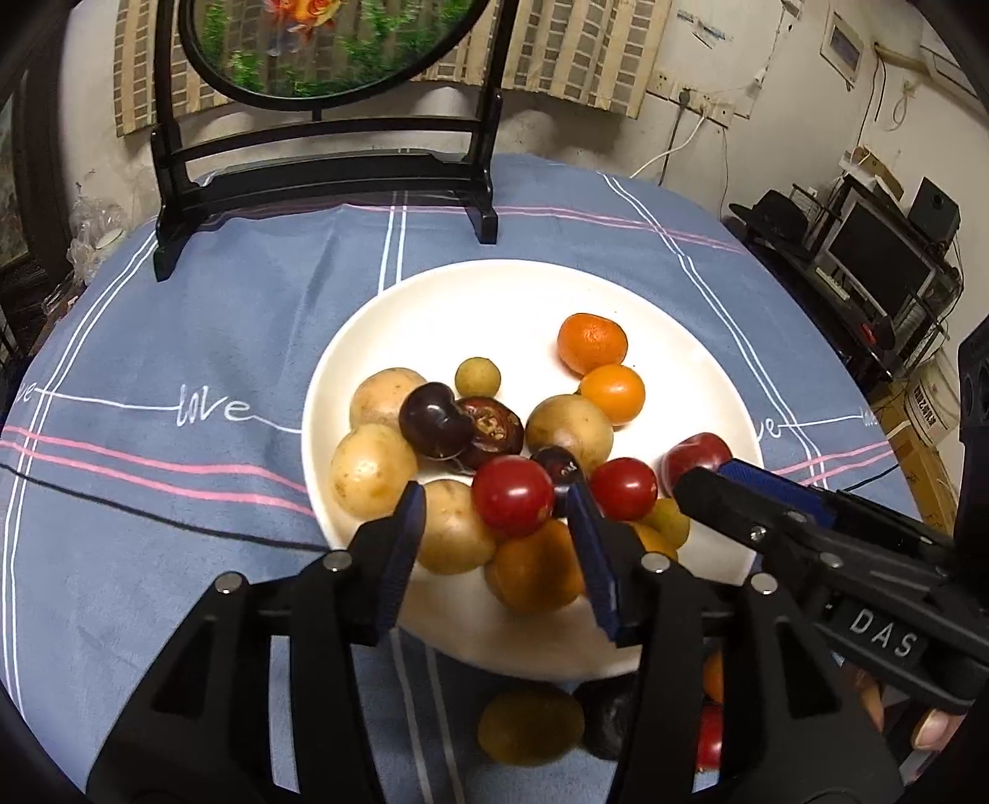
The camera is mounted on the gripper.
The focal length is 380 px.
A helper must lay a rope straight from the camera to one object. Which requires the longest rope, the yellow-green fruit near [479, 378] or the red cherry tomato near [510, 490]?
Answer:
the yellow-green fruit
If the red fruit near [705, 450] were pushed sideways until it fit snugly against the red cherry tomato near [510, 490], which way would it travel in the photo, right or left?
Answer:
left
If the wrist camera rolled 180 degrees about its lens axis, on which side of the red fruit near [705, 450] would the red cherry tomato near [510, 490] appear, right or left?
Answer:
right
